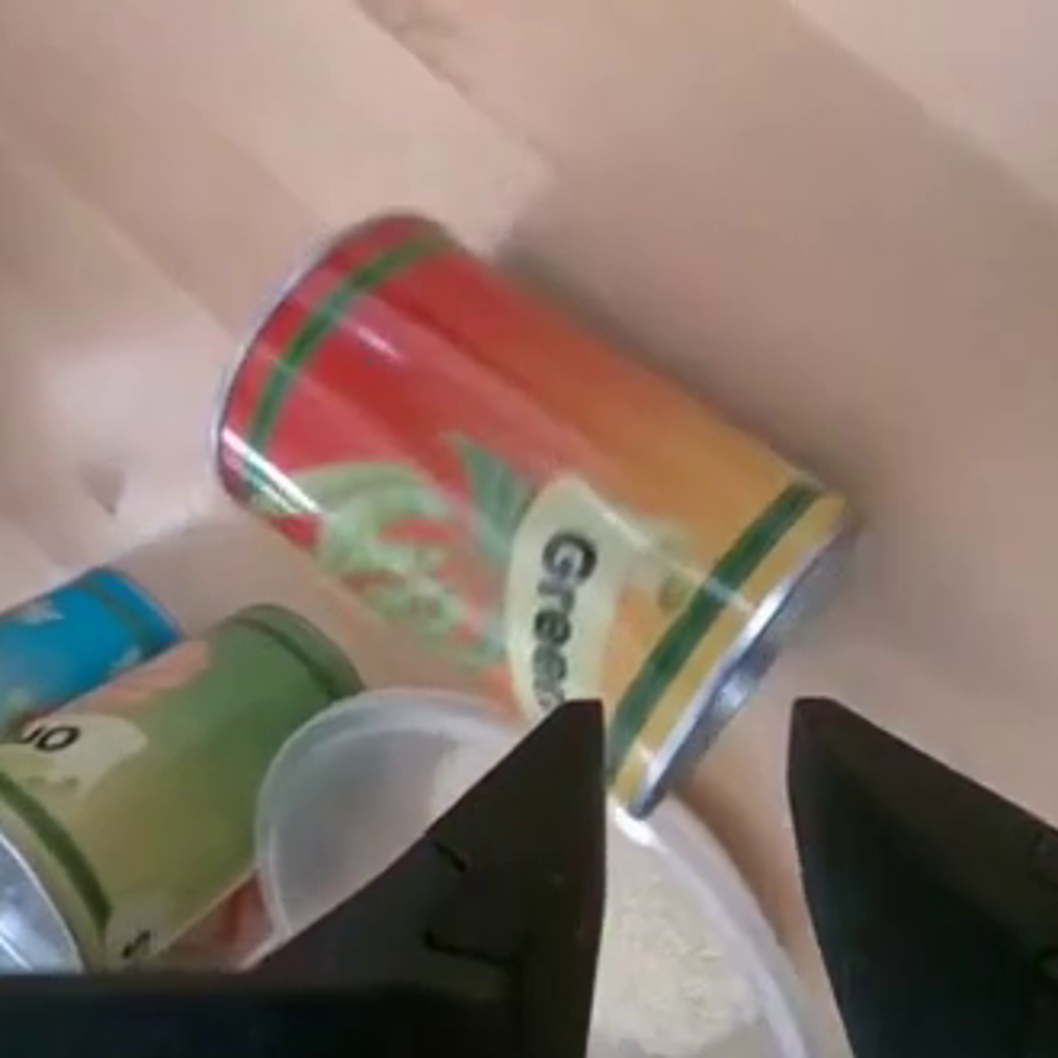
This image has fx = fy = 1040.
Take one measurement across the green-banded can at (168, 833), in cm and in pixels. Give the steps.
Real size ≈ 6.3 cm
Endpoints: (94, 694), (210, 911)
Apparent size = √((210 − 94)² + (911 − 694)²) = 246 px
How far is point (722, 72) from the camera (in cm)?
17.7
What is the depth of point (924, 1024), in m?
0.075
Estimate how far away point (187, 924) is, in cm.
26.0
